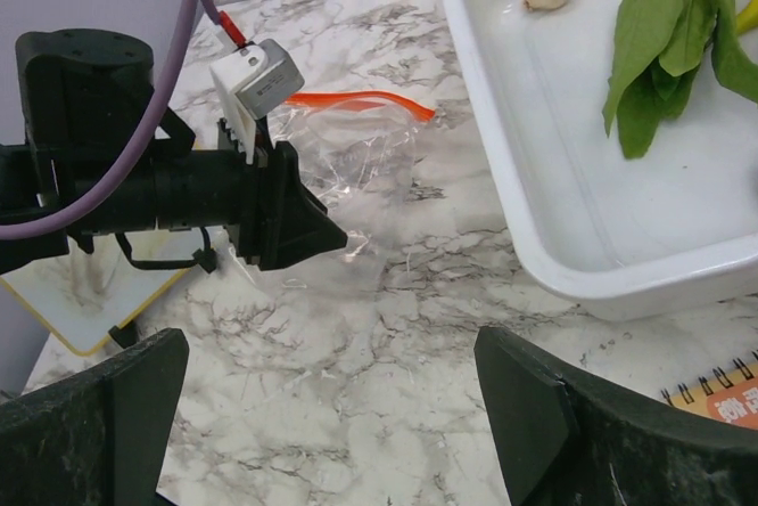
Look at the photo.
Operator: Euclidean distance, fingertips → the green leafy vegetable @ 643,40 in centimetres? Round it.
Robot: around 39 cm
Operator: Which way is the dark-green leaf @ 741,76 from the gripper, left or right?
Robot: right
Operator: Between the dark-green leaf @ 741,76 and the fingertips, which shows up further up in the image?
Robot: the dark-green leaf @ 741,76
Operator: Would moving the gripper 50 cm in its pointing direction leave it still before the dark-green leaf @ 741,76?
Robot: no
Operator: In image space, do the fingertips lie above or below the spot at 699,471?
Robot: above
